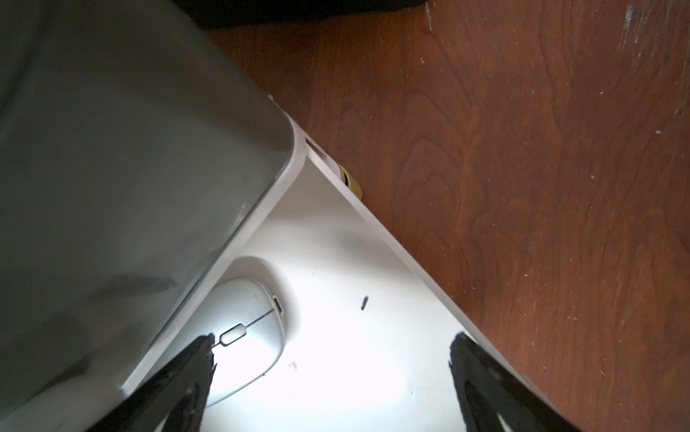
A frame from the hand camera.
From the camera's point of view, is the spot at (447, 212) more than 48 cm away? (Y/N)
N.
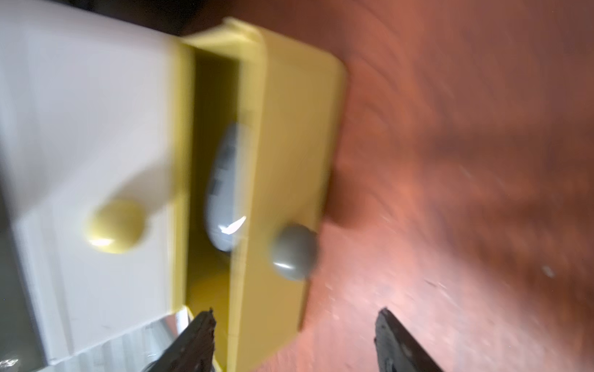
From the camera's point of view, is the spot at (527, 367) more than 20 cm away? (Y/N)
N.
